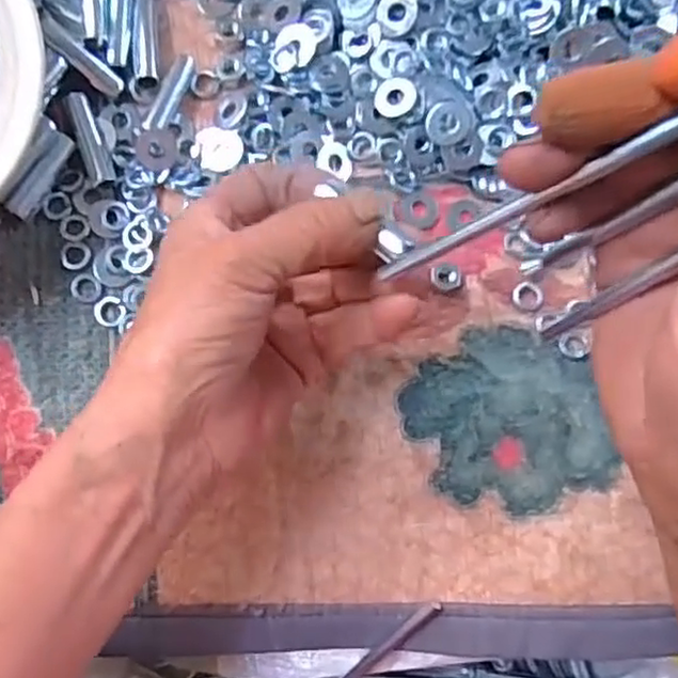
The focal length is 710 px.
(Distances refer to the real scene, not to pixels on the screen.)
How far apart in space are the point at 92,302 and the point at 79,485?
11.0 cm

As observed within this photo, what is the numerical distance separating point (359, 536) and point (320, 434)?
5.1 cm

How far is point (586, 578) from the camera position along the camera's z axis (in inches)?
12.82

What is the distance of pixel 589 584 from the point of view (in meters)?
0.33

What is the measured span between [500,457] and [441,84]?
17.2cm

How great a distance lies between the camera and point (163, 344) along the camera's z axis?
0.23m

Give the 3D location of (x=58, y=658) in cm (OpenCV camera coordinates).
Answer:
(-9.9, 11.3, 22.7)

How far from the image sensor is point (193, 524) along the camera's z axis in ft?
1.01

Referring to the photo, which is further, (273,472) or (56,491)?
(273,472)

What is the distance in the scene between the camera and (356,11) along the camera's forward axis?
0.36 metres

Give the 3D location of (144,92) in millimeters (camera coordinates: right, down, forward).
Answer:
(-92, -111, 335)

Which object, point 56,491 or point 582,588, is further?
point 582,588

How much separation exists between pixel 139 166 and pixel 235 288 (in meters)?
0.13

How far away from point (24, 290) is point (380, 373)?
0.16m

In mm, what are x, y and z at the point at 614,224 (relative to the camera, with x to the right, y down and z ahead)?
(83, -33, 249)

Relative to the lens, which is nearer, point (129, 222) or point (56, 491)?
point (56, 491)

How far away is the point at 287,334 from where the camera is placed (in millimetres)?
279

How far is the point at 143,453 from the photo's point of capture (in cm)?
22.2

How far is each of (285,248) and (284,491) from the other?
0.399ft

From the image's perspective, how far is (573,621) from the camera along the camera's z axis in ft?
1.08

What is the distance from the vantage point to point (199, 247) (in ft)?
0.82
